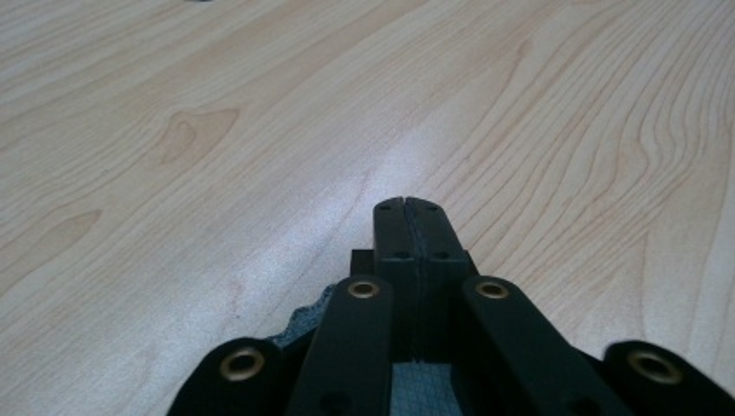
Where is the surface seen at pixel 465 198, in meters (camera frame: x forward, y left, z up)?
(0.151, -0.039, 0.004)

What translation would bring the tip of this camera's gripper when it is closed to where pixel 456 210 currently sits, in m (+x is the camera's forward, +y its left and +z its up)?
(0.035, -0.026, 0.007)

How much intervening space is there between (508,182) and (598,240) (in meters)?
0.040

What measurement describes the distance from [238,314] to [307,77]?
109mm

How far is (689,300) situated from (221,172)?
184 millimetres

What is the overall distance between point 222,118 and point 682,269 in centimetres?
19.4

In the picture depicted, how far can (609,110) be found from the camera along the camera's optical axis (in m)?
0.175

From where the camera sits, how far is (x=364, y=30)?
7.49 inches

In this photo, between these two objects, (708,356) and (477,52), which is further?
(477,52)

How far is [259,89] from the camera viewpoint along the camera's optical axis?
17.0cm

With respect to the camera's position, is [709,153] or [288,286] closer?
[288,286]

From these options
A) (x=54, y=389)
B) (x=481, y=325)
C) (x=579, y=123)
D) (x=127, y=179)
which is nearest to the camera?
(x=481, y=325)

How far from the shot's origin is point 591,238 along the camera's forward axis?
0.480 ft

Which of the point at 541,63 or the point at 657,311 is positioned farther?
the point at 541,63

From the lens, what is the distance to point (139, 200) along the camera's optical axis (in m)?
0.144

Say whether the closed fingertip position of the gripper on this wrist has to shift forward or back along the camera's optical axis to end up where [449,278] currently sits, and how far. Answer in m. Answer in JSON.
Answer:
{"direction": "back", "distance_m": 0.033}

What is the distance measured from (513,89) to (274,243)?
5.14 inches

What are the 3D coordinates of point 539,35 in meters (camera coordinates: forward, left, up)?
(0.195, -0.090, 0.090)

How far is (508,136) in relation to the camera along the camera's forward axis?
6.53 inches

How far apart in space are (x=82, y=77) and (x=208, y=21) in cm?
6.3

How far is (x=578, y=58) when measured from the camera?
0.621 feet

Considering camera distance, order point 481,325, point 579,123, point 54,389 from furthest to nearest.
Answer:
point 579,123
point 54,389
point 481,325

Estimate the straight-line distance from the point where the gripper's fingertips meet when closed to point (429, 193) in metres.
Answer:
0.043

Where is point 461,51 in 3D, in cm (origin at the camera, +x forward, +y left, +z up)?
(18.7, -4.7, 7.8)

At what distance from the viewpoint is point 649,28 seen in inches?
7.92

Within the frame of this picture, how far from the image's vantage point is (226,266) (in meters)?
0.135

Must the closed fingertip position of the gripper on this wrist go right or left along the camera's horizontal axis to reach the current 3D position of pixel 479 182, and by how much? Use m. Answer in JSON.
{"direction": "right", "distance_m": 0.036}
